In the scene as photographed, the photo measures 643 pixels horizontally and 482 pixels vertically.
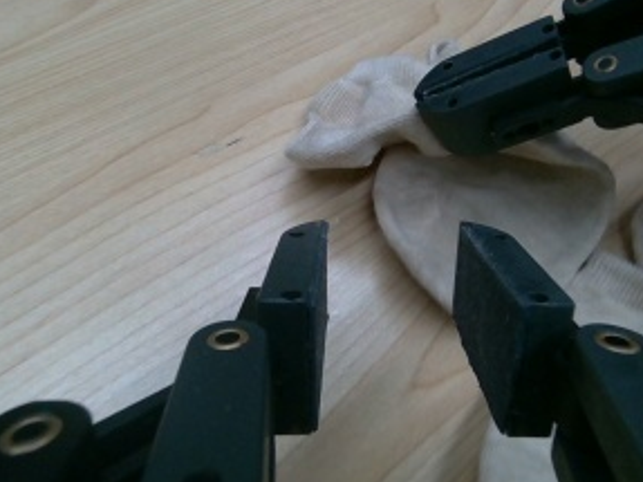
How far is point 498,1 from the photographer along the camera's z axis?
253 millimetres

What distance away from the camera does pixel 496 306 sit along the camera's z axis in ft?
0.259

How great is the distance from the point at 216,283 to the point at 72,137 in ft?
0.271

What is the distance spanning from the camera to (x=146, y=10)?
0.746ft

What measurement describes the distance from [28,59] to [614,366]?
0.231 metres

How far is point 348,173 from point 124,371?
98mm

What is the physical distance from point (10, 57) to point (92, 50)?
32 millimetres

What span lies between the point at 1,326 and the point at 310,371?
0.108 m

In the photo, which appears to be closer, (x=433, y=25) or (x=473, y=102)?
(x=473, y=102)

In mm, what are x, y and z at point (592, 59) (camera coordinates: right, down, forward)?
(63, -42, 110)

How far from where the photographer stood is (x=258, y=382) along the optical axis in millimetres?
62

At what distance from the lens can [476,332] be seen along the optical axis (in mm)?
89

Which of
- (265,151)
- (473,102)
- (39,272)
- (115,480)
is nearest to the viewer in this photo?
(115,480)

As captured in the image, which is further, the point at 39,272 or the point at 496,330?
the point at 39,272

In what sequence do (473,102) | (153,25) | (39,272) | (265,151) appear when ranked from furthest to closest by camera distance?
(153,25) → (265,151) → (39,272) → (473,102)

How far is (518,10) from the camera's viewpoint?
0.250 meters

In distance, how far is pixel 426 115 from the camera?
0.134 m

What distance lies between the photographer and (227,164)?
17.8 centimetres

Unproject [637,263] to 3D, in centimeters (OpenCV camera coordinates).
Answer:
(10.7, 0.8, 15.9)

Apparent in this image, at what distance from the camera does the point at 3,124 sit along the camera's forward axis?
18.2cm

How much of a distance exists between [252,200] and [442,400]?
0.089 m

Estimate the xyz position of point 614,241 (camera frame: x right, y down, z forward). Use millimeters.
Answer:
(105, 0, 168)

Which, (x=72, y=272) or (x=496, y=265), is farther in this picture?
(x=72, y=272)
